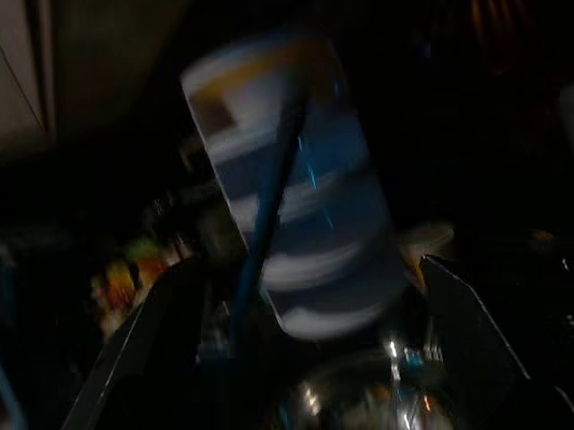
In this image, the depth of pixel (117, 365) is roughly 6.5 cm.
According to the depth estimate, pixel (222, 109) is 48.9 cm from the camera.
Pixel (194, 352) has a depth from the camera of 8.7 cm.
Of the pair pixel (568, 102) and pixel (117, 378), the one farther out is pixel (568, 102).
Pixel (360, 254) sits 48.8 cm from the camera.
